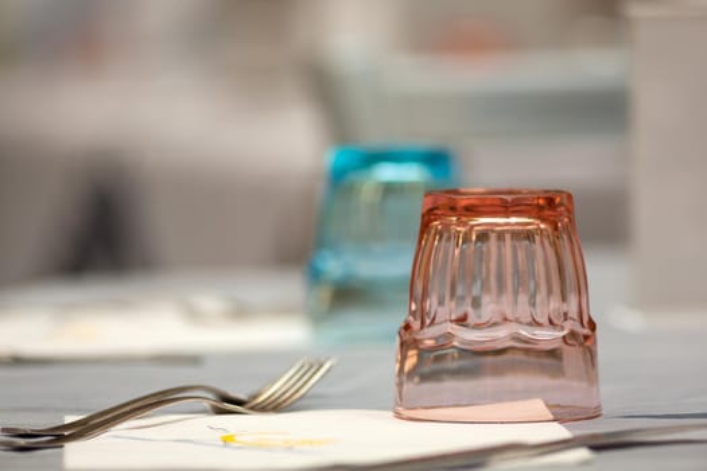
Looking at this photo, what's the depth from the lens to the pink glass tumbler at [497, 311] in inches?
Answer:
approximately 30.6 inches
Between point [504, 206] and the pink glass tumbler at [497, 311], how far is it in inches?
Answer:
approximately 1.6 inches
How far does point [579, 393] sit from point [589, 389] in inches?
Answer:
approximately 0.2 inches
